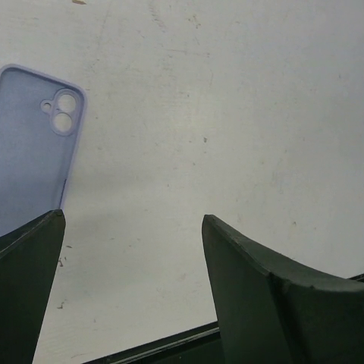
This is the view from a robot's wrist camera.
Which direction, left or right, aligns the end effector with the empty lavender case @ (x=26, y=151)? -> Left, I think.
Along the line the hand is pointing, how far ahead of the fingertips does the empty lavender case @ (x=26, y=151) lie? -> Approx. 10.3 cm.
